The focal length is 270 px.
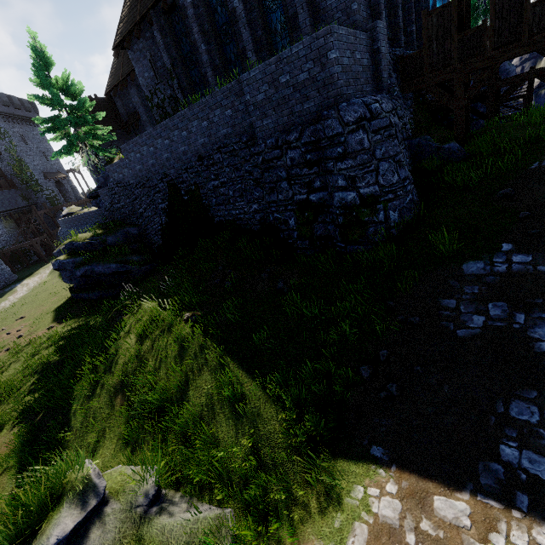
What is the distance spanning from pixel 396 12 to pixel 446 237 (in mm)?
13628

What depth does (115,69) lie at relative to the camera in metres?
24.2

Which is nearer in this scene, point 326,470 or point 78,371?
point 326,470

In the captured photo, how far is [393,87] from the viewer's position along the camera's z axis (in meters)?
10.5

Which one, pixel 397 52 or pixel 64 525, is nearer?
pixel 64 525

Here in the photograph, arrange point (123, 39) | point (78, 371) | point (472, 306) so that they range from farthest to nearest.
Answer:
1. point (123, 39)
2. point (78, 371)
3. point (472, 306)

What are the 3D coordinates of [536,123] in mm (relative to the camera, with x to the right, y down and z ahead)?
(9976, -5639, 10281)

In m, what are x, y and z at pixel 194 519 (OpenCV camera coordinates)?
(-1.33, 4.22, 4.66)

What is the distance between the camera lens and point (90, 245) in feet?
58.3

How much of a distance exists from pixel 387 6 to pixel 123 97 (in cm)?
2287

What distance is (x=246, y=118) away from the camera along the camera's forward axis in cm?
1032

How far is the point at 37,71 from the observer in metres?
17.9

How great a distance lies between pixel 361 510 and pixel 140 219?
18.5 metres

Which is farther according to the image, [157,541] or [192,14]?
[192,14]

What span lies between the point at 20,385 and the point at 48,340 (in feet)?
9.49

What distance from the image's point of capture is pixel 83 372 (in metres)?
9.05

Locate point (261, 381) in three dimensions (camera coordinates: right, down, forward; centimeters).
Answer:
(-25, 254, 638)

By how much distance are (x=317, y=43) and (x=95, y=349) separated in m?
12.1

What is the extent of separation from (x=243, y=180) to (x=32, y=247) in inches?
1529

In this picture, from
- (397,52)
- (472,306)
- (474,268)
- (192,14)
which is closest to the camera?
(472,306)

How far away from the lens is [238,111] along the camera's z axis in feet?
34.0

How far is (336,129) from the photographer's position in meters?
8.05

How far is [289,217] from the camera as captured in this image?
415 inches
